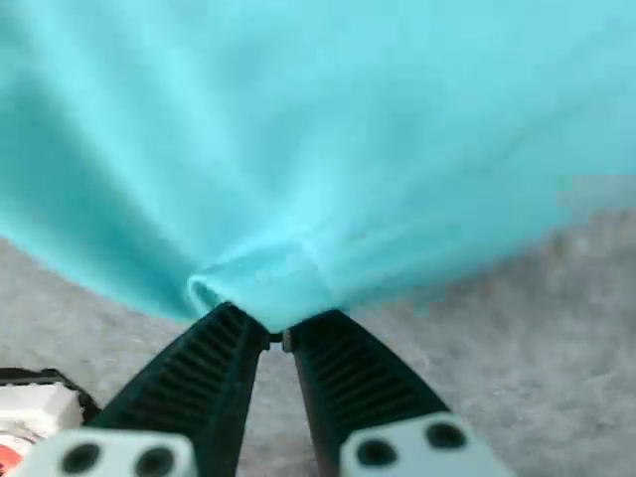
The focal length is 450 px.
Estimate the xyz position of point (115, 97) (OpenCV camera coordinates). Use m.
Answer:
(-0.052, -0.036, 0.120)

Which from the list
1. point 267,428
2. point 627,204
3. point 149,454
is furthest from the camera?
point 267,428

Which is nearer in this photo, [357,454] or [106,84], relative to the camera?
[357,454]

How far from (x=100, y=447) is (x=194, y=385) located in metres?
0.020

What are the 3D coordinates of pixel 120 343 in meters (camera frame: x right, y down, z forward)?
(-0.075, 0.043, 0.177)

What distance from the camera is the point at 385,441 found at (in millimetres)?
76

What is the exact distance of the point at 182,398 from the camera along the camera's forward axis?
0.285ft

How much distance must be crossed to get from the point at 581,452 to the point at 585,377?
1.80 inches

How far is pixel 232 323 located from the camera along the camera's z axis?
10.9 centimetres

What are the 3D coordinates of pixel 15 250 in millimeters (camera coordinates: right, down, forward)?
(-102, 6, 156)

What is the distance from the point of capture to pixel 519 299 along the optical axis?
0.126 metres

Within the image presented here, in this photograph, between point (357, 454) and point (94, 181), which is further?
point (94, 181)

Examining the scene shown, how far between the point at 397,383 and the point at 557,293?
0.060m

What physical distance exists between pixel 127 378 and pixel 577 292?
0.559ft

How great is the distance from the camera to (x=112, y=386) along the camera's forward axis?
0.647 ft

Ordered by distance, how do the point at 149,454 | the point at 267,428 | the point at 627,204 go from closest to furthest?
the point at 149,454 → the point at 627,204 → the point at 267,428

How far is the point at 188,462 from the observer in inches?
2.85

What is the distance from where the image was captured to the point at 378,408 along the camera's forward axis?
85mm

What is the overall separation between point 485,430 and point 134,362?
0.138 m

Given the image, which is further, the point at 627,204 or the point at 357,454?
the point at 627,204

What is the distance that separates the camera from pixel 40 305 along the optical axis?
173mm

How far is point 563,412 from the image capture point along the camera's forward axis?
15.2 cm

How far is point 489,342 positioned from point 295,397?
78 millimetres
